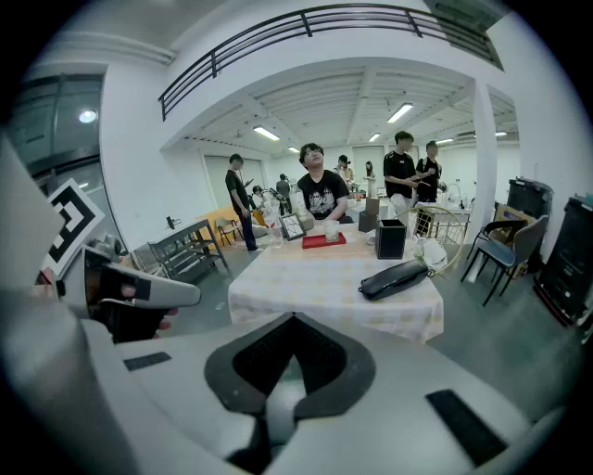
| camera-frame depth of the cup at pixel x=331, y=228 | 56.9 centimetres |
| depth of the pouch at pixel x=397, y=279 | 26.6 centimetres |
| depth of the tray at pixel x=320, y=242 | 63.4 centimetres |
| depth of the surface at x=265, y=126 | 273.0 centimetres |
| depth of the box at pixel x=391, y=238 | 38.9 centimetres |
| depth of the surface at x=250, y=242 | 222.7 centimetres |
